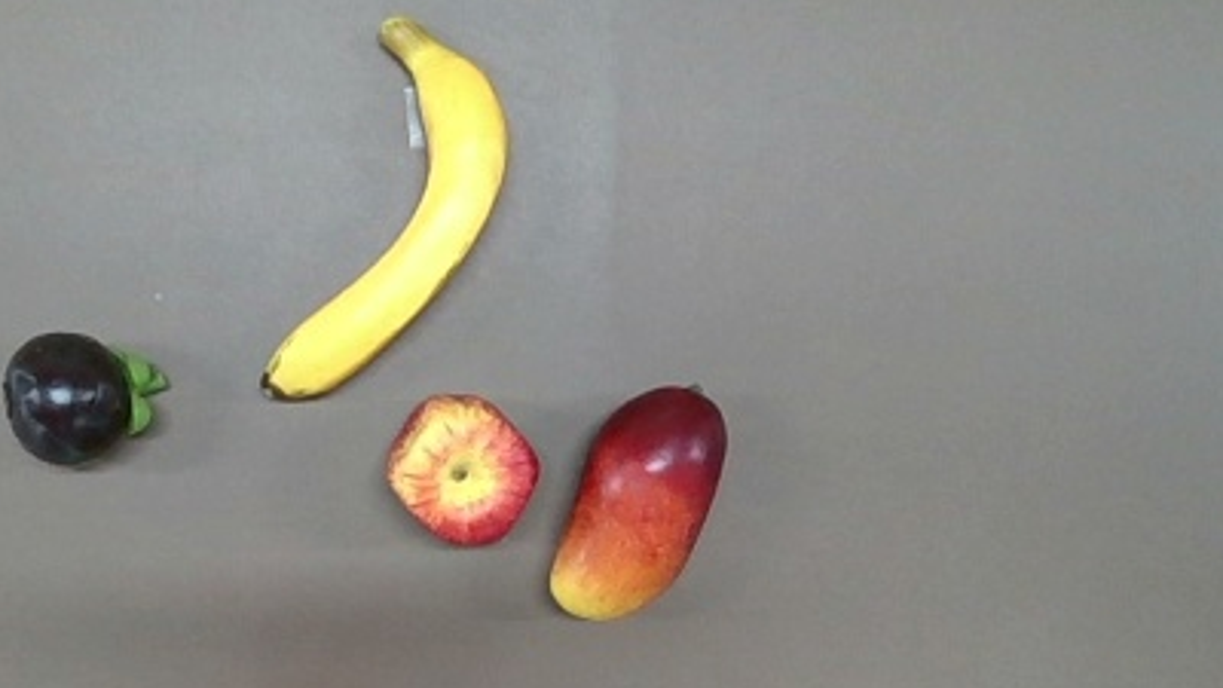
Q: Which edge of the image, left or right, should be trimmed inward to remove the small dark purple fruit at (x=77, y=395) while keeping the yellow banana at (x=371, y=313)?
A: Left.
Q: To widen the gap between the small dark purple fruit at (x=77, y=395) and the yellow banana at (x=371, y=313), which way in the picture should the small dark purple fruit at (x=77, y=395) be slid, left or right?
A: Left.
